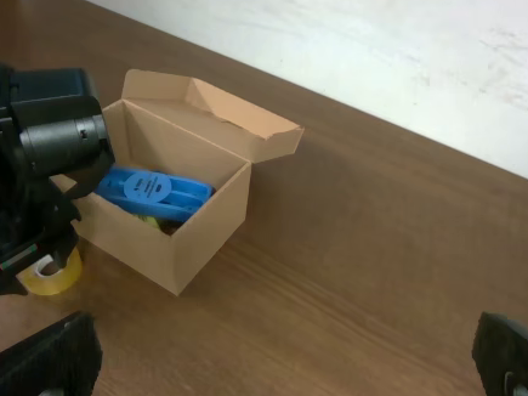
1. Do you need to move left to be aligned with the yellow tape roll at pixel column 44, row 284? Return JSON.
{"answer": true}
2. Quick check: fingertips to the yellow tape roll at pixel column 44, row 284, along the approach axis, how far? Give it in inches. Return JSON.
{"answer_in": 9.5}
